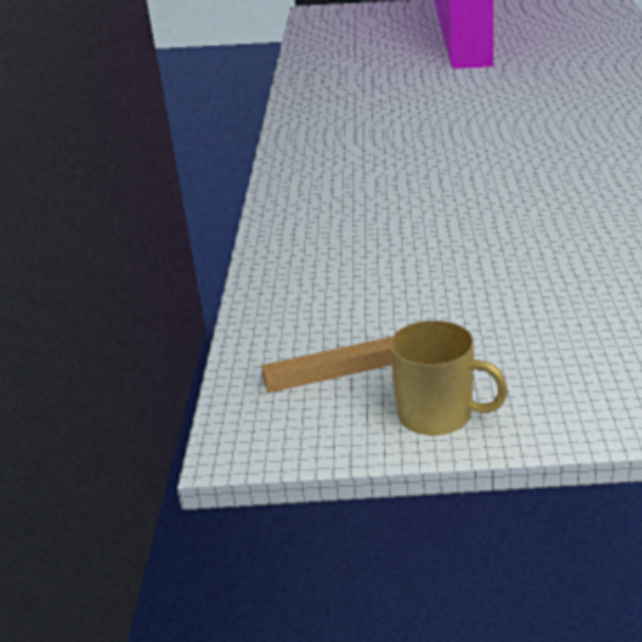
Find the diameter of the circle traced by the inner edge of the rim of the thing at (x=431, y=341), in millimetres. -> about 77 millimetres
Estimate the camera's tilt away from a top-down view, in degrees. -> about 59 degrees
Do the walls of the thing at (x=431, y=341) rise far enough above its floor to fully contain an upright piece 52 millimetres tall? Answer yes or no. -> yes
